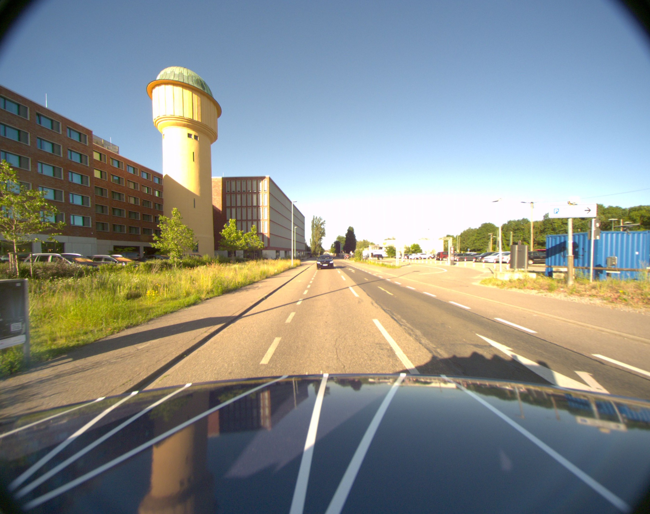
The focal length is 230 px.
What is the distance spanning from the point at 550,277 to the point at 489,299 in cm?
724

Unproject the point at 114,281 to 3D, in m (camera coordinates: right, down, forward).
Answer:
(-8.56, 0.89, 9.21)

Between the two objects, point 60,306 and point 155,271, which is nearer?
point 60,306

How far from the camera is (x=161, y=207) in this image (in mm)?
53088

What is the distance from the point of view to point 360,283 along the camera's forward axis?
1255 cm

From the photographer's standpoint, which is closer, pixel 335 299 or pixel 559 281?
pixel 335 299

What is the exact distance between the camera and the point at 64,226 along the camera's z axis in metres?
11.0

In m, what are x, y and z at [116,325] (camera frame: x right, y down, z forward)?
(-4.68, 1.47, 5.09)

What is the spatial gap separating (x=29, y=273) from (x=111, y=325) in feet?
36.0

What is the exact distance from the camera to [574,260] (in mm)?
11099

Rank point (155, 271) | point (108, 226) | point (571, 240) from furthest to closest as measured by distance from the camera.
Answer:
point (108, 226), point (155, 271), point (571, 240)

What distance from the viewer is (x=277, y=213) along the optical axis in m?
64.2

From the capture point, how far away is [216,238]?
5766 centimetres

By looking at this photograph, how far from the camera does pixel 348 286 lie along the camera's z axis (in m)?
11.5

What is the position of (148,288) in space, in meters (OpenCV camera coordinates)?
(-6.82, 1.12, 8.74)

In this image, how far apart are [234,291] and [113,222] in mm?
47238

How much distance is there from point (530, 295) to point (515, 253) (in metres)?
4.64

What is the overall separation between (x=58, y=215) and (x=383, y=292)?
632 inches

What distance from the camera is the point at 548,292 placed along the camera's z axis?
8.73m

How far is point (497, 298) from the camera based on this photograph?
8.41 m

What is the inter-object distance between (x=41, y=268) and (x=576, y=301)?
74.6ft

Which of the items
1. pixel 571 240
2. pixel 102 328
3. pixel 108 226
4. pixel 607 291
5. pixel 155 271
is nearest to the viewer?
pixel 102 328

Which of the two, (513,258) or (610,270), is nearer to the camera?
(610,270)
